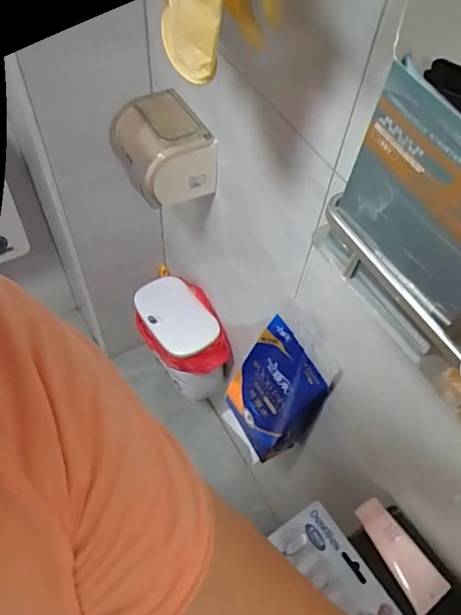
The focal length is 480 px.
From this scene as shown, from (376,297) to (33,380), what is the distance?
25.3 cm

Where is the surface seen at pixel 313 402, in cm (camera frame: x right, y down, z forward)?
(14.3, 16.4, 83.2)

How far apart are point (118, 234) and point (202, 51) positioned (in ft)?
2.59

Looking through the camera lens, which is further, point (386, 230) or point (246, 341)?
point (246, 341)

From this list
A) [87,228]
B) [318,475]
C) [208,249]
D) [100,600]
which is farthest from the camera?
[87,228]

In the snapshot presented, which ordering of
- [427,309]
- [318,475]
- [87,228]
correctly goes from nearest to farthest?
[427,309] → [318,475] → [87,228]

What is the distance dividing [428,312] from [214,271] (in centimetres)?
80.5

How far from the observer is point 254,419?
3.153ft

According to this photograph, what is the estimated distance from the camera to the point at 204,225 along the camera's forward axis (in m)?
1.03

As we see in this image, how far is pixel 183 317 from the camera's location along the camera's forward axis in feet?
3.93

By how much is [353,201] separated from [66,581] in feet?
0.94

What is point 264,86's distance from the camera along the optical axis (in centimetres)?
62.0

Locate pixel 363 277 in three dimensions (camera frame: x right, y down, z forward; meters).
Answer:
(0.100, -0.023, 0.362)

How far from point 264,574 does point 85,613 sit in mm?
94

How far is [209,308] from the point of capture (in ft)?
3.99

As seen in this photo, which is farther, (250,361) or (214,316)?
(214,316)

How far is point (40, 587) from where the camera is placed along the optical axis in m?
0.19

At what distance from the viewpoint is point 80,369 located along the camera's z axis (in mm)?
214

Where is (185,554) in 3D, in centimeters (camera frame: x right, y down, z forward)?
(-2.0, 11.1, 21.7)

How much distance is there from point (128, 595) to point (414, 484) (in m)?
0.61

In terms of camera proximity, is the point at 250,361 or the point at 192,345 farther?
the point at 192,345

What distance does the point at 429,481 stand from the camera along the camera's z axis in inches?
26.72

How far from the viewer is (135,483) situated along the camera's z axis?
216 millimetres
